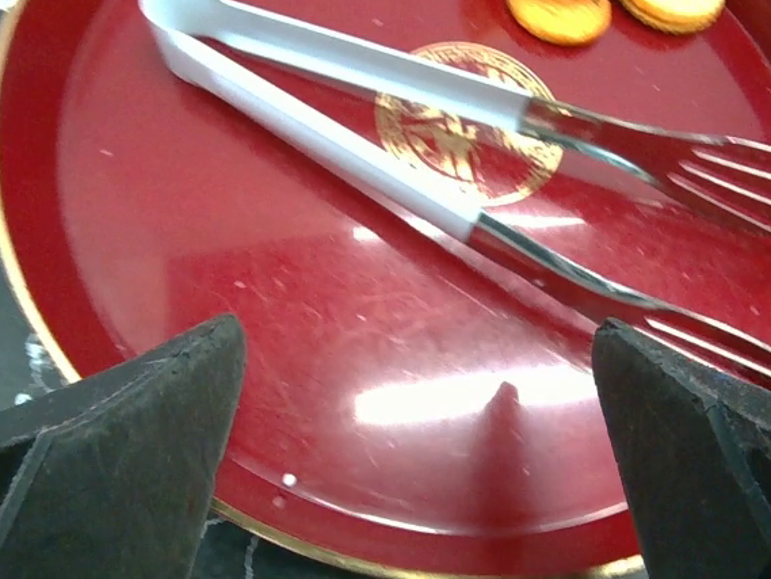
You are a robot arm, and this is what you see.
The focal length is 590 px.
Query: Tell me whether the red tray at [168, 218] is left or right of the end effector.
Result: Left.
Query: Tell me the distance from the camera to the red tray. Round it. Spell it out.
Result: Nineteen centimetres.
